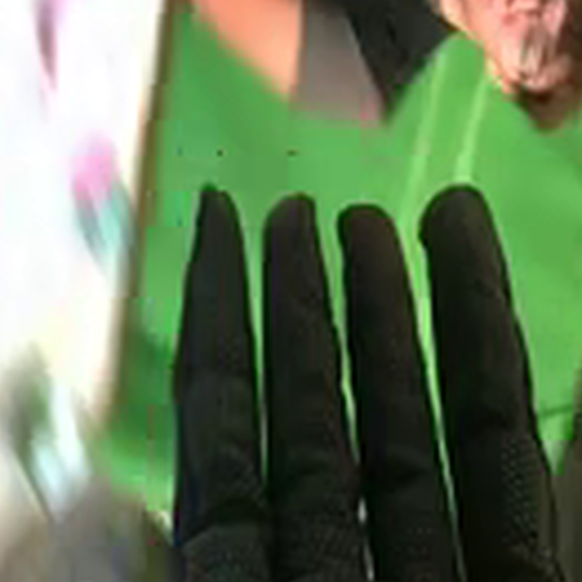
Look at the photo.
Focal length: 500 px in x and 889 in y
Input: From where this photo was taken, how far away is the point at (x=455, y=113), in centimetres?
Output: ~137.5 centimetres
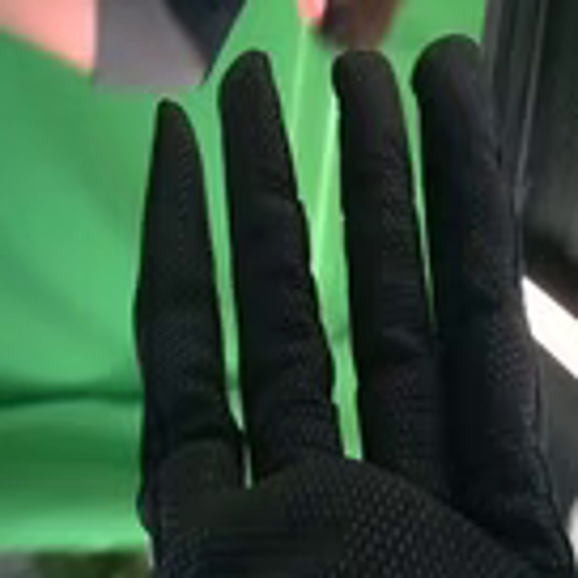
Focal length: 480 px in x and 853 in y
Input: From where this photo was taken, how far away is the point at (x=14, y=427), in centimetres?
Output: ~141.4 centimetres
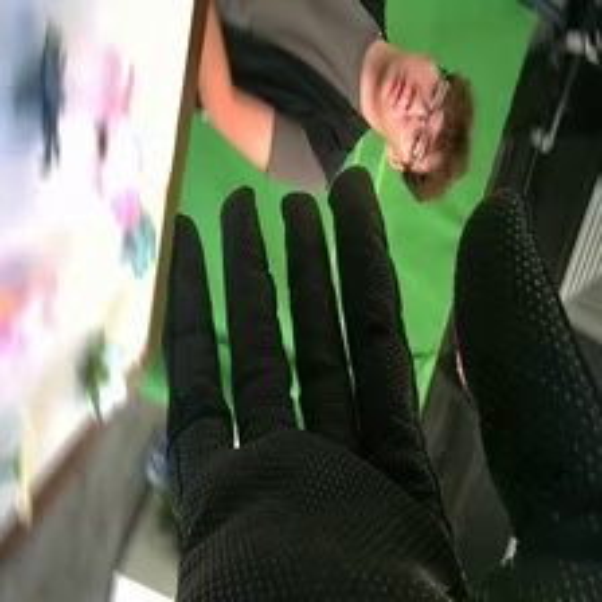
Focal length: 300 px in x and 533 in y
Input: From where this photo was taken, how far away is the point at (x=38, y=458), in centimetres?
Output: ~25.6 centimetres
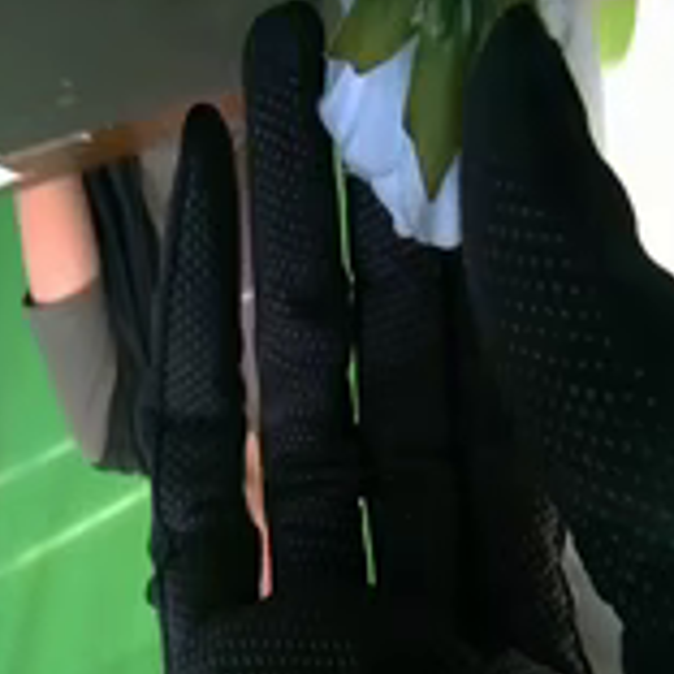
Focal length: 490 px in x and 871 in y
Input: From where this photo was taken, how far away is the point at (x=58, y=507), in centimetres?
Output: ~122.5 centimetres
